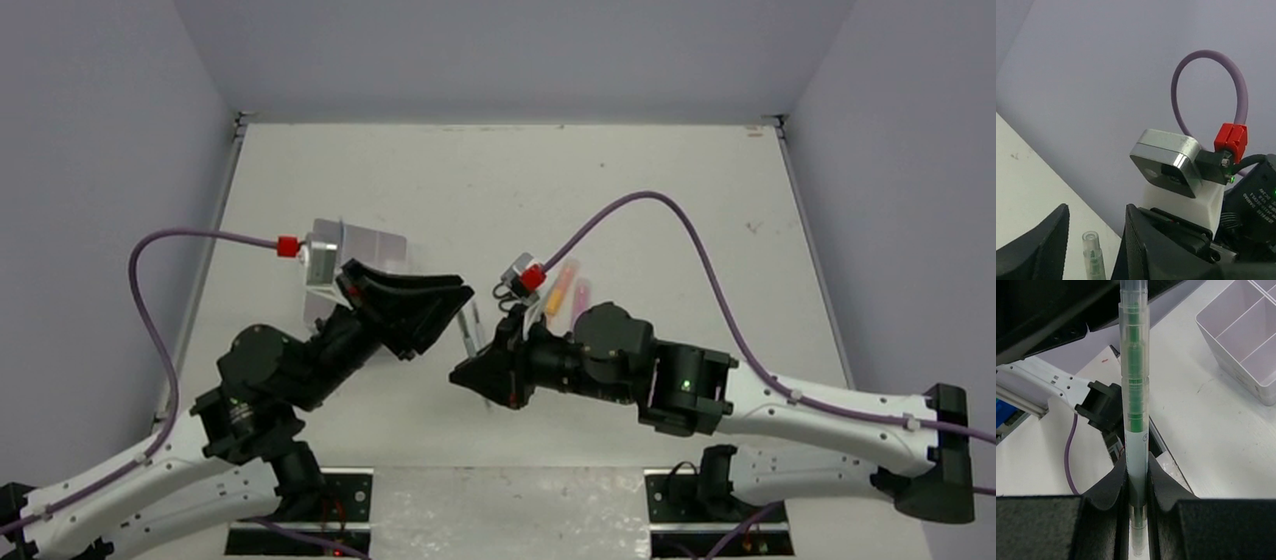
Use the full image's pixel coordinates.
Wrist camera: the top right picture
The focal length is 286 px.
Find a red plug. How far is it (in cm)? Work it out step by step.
Location: (1231, 141)
Edge pixels: (1216, 135), (1246, 146)
Span in pixels = √((1246 − 1216)² + (146 − 135)²) = 32 px
True span ≈ 2.0 cm
Depth = focal length × true span ÷ span in pixels = 286 × 2.0 ÷ 32 = 17.9 cm
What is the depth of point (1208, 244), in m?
0.177
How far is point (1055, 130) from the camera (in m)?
0.902
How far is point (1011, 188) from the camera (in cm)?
69.8
